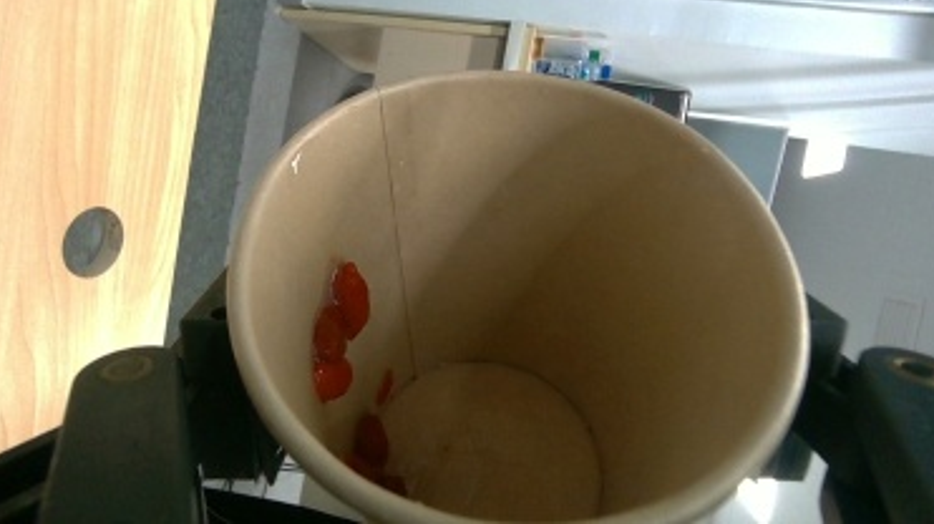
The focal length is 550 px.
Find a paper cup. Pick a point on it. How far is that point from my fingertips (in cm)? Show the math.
Where the fingertips would meet: pixel (479, 253), depth: about 11.2 cm
Paper cup: pixel (562, 240), depth: about 12.0 cm
Forward = object depth - fingertip depth = 12.0 - 11.2 = 0.8 cm
Right of the fingertips: about 1.9 cm
Down from the fingertips: about -0.2 cm
Straight-line distance = sqrt(forward^2 + right^2 + down^2) = sqrt(0.8^2 + 1.9^2 + (-0.2)^2) = 2.1 cm
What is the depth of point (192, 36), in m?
0.429
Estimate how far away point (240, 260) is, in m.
0.071
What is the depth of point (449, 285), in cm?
13.5
